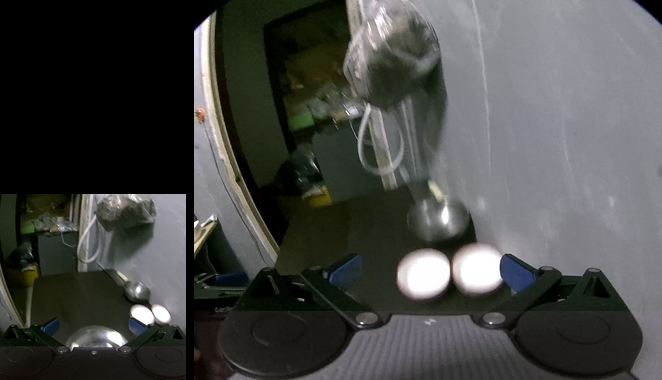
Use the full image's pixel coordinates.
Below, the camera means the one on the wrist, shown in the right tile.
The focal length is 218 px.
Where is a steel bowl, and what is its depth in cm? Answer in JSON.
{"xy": [438, 220], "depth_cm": 46.1}
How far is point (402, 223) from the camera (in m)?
0.516
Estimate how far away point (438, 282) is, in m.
0.319
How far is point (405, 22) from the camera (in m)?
0.284
